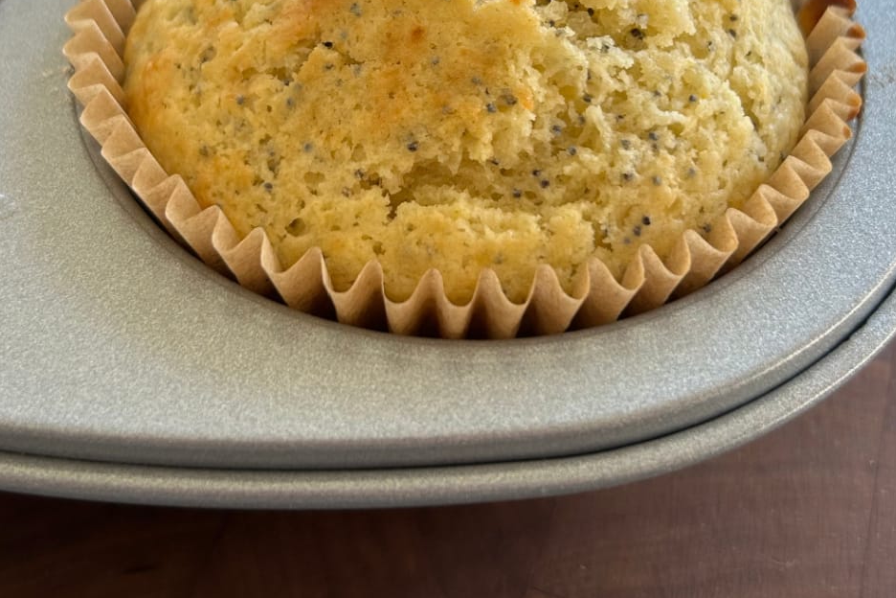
What's the distance to the muffin at pixel x=461, y=74 from the camera position, in inches?
=> roughly 6.0 inches
